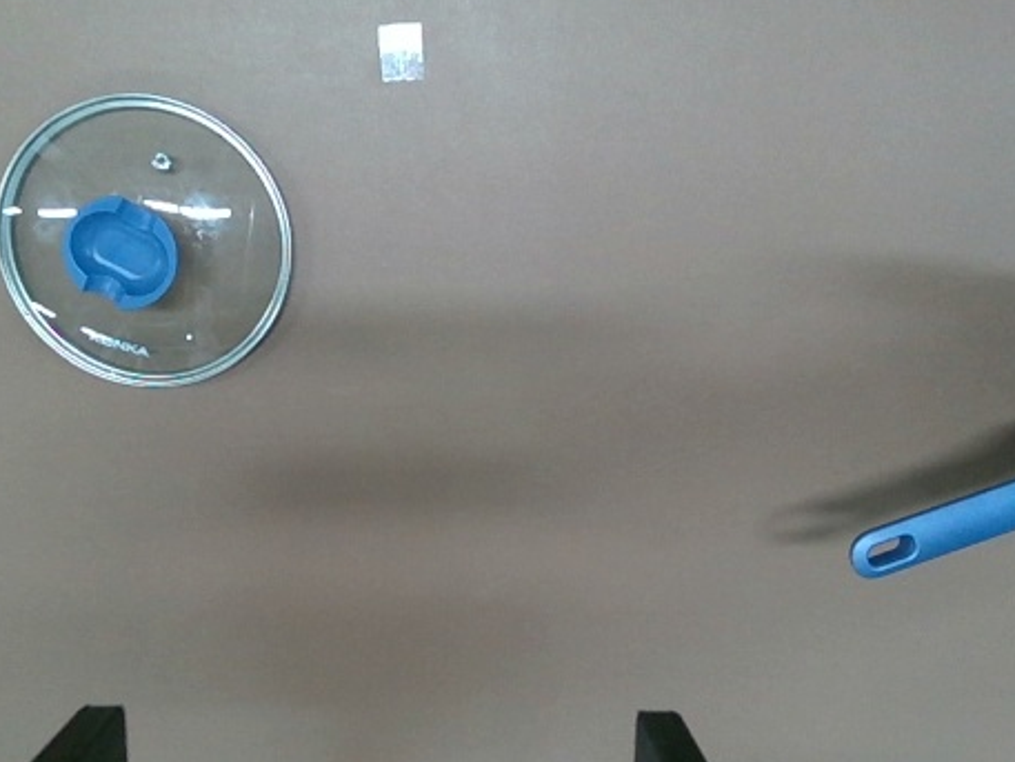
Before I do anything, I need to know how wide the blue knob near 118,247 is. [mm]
59 mm.

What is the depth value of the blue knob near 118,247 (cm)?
45.9 cm.

